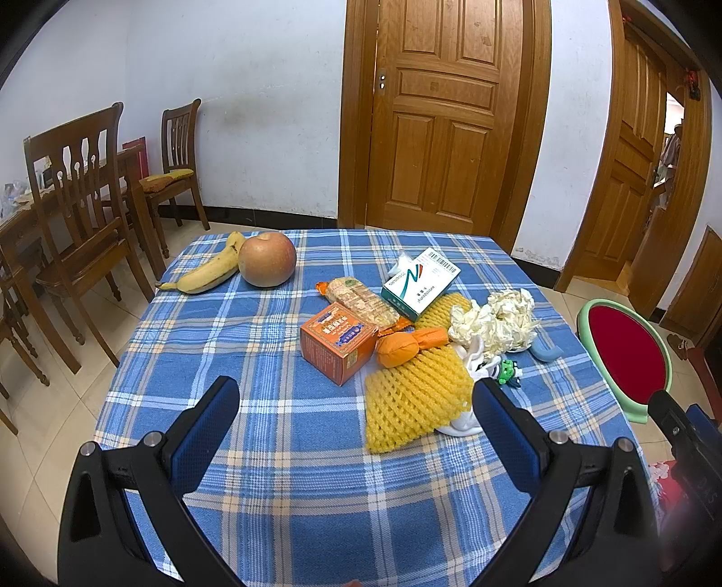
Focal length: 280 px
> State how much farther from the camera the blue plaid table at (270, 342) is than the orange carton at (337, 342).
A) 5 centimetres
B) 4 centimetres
A)
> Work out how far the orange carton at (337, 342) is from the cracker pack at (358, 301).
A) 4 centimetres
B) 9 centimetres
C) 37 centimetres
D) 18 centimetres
B)
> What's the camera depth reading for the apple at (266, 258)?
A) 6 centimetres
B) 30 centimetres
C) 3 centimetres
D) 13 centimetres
B)
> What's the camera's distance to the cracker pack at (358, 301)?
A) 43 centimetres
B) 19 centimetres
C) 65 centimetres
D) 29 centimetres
D)
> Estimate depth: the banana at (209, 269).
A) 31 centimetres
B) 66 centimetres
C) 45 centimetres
A)
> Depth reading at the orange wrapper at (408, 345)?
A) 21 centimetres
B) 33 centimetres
A)
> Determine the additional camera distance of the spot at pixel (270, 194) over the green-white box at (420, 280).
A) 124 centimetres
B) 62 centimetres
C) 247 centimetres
A)
